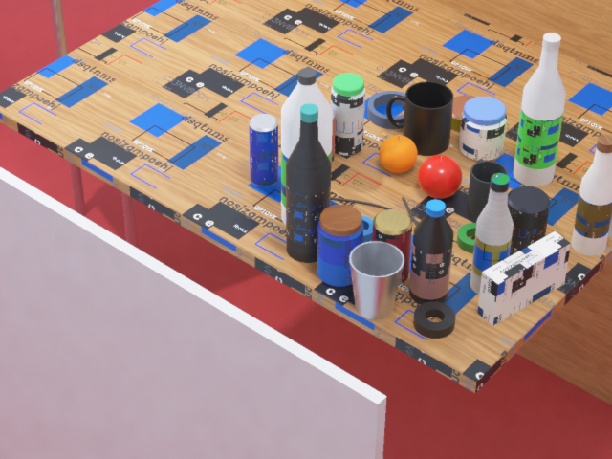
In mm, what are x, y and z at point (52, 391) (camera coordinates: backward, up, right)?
(-2708, -299, -469)

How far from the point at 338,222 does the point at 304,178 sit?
3.61 inches

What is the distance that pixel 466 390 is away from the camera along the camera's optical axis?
11.601ft

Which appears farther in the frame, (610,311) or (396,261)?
(610,311)

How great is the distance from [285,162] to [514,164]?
46.6cm

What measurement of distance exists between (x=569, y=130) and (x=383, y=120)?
14.26 inches

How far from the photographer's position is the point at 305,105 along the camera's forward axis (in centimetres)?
239.3

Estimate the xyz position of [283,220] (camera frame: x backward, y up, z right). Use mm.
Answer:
(-2631, 16, -40)

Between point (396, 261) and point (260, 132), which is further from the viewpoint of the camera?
point (260, 132)

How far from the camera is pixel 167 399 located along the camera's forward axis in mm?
2434

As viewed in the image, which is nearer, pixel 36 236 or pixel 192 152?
pixel 36 236

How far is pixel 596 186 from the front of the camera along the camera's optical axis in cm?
248.0

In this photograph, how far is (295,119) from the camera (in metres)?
2.466

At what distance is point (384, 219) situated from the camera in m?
2.453

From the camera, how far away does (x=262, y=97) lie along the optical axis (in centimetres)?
293.2

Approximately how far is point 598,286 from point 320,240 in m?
1.090

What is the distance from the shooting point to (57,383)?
8.779ft

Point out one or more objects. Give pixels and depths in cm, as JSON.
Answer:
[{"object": "cup", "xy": [376, 277], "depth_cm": 236.5}, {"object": "bottle", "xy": [540, 119], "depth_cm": 262.2}]
